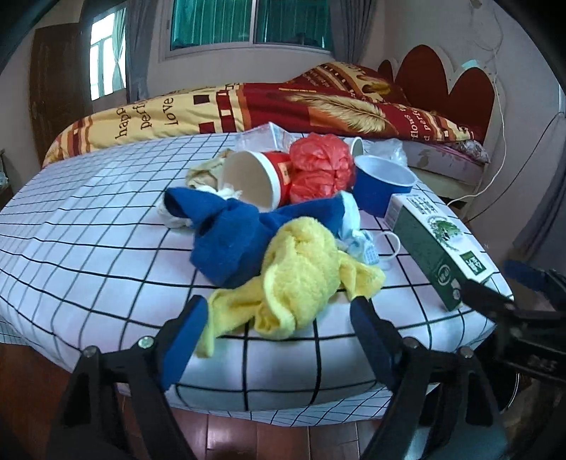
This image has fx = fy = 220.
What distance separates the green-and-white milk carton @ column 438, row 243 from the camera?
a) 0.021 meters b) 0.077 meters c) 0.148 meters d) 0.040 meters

c

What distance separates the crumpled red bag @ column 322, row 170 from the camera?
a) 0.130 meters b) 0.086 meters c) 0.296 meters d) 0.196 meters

d

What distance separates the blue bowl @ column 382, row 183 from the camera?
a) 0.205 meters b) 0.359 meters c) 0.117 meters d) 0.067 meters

a

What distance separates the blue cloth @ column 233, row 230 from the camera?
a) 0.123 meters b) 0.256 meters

a

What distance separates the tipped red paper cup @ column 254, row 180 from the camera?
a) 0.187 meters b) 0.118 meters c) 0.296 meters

a

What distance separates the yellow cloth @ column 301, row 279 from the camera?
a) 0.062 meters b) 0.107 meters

b

